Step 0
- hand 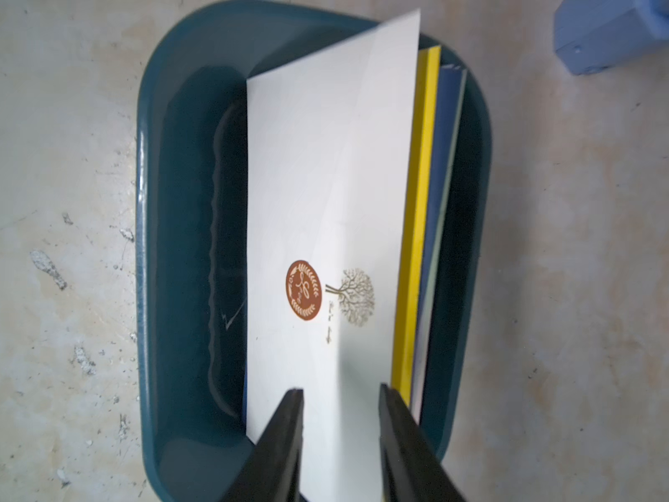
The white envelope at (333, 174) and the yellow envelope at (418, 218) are 41 millimetres apart.
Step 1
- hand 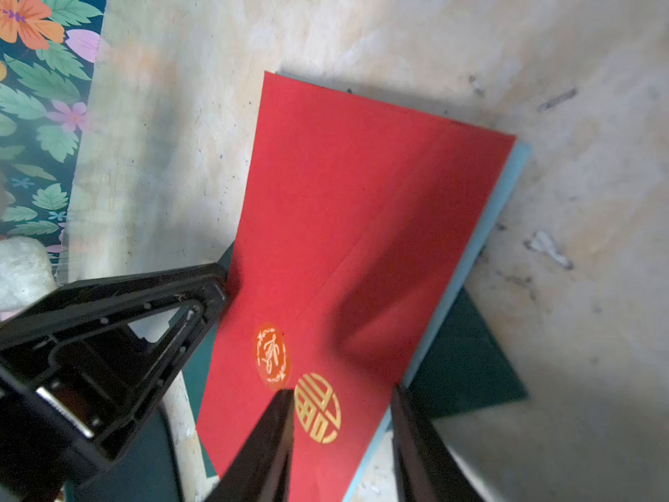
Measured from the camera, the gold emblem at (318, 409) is 114 millimetres away.
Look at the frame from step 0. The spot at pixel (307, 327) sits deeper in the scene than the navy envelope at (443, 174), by 32 millimetres.
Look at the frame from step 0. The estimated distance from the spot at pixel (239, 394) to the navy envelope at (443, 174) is 193 millimetres.
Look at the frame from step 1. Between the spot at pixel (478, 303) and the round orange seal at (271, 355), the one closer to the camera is the spot at pixel (478, 303).
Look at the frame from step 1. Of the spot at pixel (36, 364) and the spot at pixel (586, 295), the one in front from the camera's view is the spot at pixel (586, 295).
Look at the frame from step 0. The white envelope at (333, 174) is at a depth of 120 millimetres.
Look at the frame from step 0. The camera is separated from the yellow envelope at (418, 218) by 102 millimetres.
